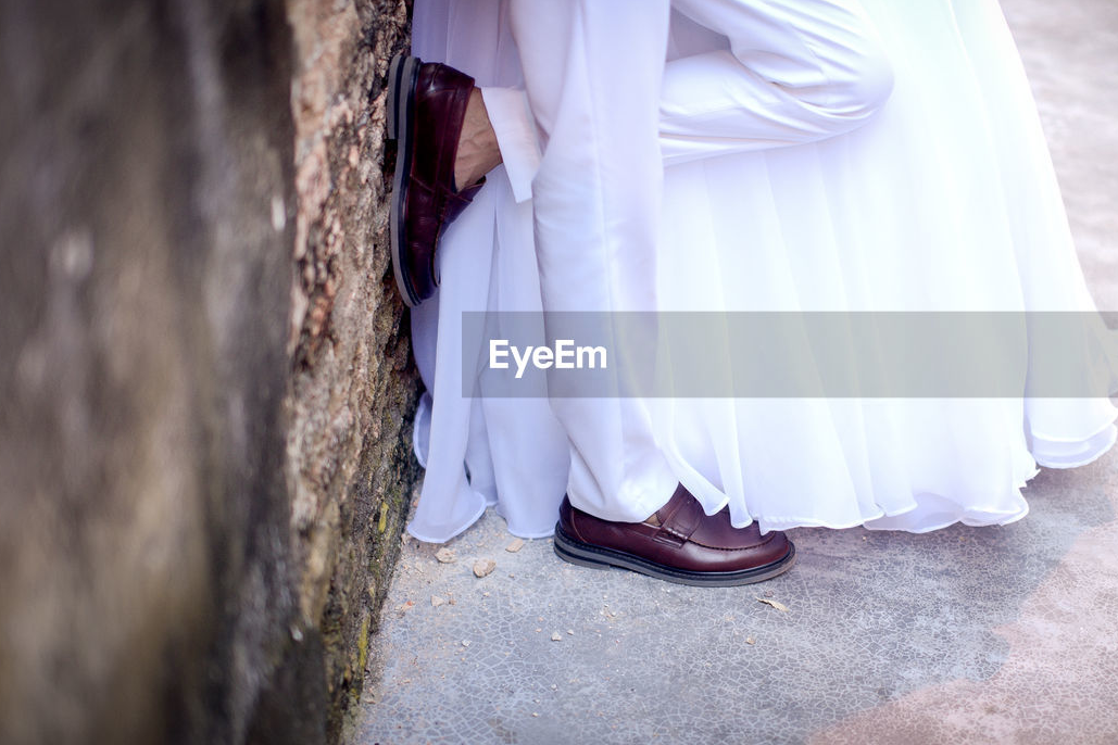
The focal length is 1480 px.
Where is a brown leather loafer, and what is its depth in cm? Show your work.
Position in the image: (425, 166)
Edge pixels: (413, 305), (430, 63)
Size in pixels = √((430 − 413)² + (305 − 63)²) = 243 px
True size ≈ 28.2 cm
Depth = focal length × true size / size in pixels = 1480 × 28.2 / 243 = 171.8 cm
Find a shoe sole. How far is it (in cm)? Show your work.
Position in the image: (402, 156)
Edge pixels: (402, 53), (402, 299)
Size in pixels = 299 − 53 = 246 px
True size ≈ 27.8 cm
Depth = focal length × true size / size in pixels = 1480 × 27.8 / 246 = 167.3 cm
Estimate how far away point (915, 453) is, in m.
1.879
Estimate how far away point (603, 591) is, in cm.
180.2
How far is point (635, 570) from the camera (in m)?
1.835
